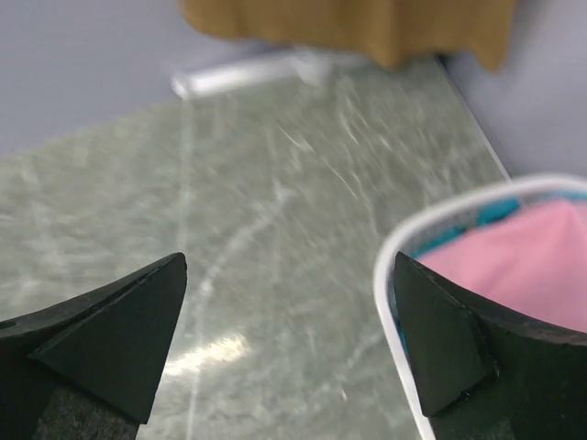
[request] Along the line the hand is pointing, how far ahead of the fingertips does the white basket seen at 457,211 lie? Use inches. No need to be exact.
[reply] 5
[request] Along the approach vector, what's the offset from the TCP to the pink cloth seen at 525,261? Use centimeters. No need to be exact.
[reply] 7
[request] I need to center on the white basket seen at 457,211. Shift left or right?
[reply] right
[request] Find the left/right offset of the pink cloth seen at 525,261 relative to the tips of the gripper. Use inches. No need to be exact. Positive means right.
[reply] 7
